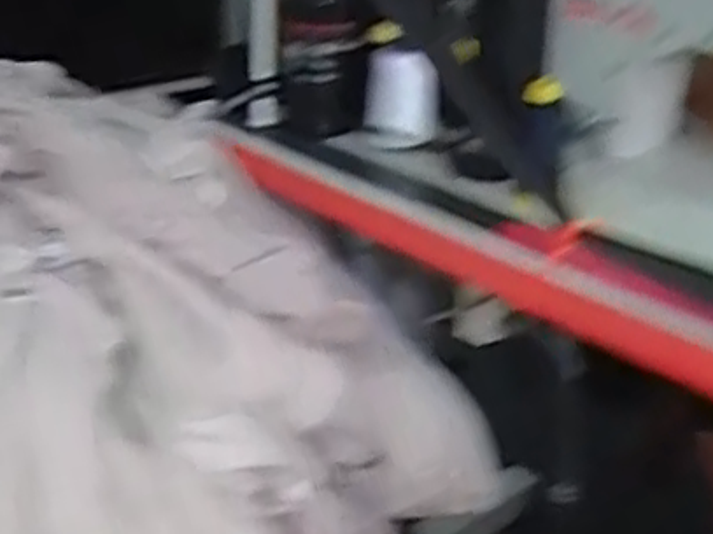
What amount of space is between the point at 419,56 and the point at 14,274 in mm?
463

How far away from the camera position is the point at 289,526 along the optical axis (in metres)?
0.89

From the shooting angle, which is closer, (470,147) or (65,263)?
(65,263)

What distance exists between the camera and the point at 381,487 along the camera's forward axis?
1032mm

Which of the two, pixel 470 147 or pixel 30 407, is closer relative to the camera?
pixel 30 407

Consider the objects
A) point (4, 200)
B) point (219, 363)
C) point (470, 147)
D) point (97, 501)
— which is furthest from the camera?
point (470, 147)

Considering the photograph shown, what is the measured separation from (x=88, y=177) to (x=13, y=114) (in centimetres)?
8.9

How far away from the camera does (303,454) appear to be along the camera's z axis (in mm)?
896

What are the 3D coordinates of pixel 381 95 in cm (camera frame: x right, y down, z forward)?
(2.5, -17.3, 109.1)

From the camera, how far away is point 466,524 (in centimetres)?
156.1

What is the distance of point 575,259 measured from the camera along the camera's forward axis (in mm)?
846

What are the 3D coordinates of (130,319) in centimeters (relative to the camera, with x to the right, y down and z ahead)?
(-18.3, 4.3, 89.9)

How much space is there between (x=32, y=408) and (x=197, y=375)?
0.12 m

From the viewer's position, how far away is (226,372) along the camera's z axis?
33.82 inches

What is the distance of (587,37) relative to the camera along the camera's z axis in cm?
109.1

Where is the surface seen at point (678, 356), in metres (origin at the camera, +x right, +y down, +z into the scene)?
(0.257, 0.071, 0.852)

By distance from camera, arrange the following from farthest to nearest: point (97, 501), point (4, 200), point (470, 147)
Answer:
point (470, 147) > point (4, 200) > point (97, 501)

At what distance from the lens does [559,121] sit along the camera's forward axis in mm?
1089

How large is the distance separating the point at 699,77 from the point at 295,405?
525 millimetres

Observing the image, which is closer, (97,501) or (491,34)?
(97,501)

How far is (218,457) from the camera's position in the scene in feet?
2.73

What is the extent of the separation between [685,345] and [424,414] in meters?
0.28

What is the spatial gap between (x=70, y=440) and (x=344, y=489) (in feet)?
0.93
